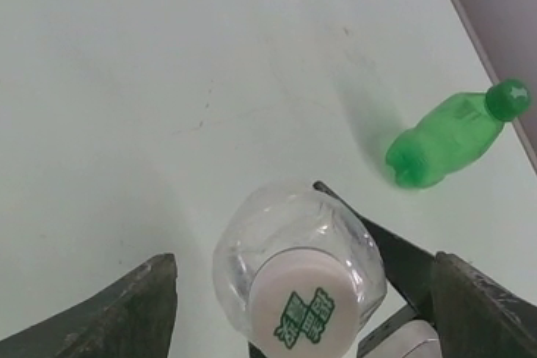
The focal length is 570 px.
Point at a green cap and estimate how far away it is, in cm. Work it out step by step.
Location: (508, 99)
Opposite edges: (491, 115), (522, 84)
Span in pixels = sqrt((522 - 491)^2 + (115 - 84)^2) = 44 px
Actual span ≈ 3.3 cm
Distance from the camera = focal length * actual span / span in pixels = 570 * 3.3 / 44 = 42.8 cm
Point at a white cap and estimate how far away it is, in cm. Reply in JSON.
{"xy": [302, 314], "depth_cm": 15.4}
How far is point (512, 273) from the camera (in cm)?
60.3
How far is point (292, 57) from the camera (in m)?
0.573
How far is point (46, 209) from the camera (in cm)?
43.1
